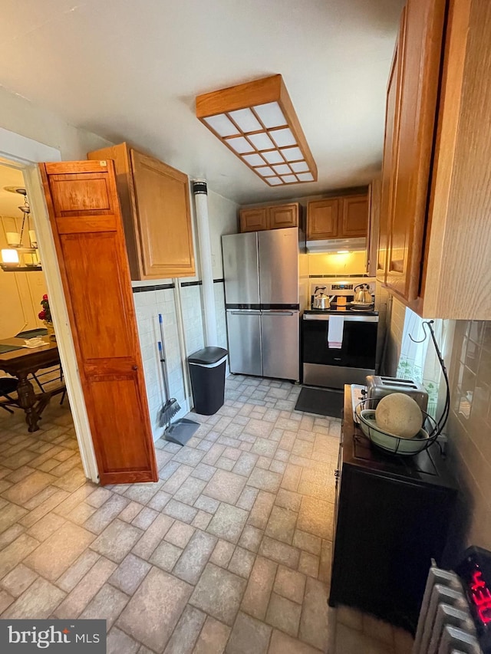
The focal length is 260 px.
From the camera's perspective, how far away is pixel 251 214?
3.37m

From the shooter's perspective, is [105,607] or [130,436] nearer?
[105,607]

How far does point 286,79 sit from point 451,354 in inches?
61.4

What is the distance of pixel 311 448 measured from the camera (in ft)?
7.14

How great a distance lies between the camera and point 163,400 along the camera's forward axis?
8.04 feet

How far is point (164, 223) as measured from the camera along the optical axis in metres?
1.90

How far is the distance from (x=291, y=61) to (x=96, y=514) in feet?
9.05

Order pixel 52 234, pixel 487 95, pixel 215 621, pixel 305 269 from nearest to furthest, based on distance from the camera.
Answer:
pixel 487 95 → pixel 215 621 → pixel 52 234 → pixel 305 269

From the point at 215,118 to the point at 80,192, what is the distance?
2.91 ft

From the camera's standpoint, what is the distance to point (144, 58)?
1.14 m

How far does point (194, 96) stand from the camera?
1397 millimetres

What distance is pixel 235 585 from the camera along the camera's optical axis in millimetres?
1261

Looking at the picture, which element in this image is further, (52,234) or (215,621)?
(52,234)

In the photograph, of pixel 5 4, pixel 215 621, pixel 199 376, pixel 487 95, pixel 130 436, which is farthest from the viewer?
pixel 199 376

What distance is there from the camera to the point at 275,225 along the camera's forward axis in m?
3.25

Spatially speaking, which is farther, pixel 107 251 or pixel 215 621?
pixel 107 251

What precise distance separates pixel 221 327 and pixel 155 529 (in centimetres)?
229

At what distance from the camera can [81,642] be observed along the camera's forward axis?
42.9 inches

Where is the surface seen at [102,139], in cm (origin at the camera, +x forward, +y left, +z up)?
(181, 101, 132)

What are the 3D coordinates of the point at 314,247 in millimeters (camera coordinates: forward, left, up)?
(3264, -885, 1016)

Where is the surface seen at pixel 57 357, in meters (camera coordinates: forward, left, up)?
(2.85, 2.10, -0.34)

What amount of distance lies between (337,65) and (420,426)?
167cm

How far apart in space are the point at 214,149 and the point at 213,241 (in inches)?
46.4
